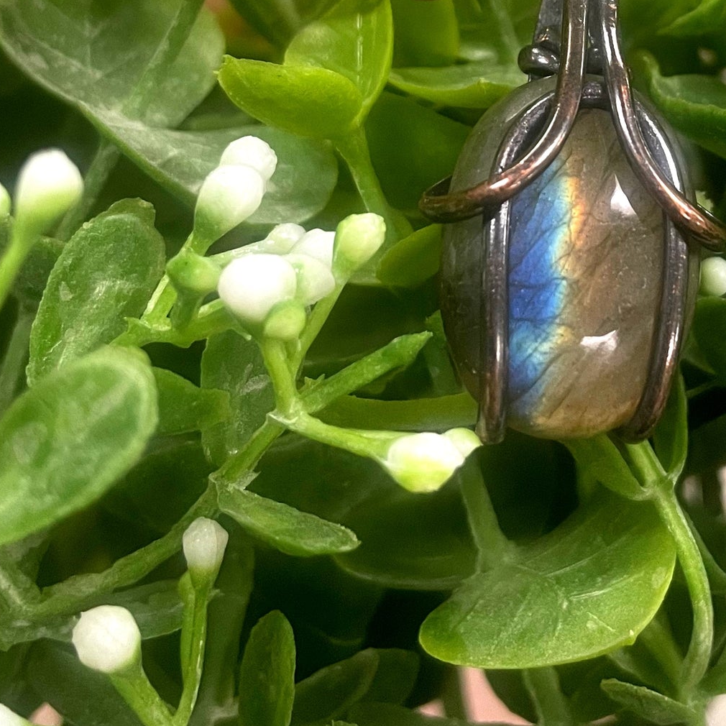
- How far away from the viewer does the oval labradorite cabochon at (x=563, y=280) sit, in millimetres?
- The depth is 135 millimetres.
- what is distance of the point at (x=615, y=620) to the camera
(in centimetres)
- It's roughly 12.8 centimetres from the lens.
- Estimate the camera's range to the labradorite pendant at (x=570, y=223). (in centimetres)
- Depth: 13.6 centimetres.
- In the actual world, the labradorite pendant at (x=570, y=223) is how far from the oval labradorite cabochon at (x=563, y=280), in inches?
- Just about 0.2 inches.
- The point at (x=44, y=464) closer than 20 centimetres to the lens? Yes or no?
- Yes.
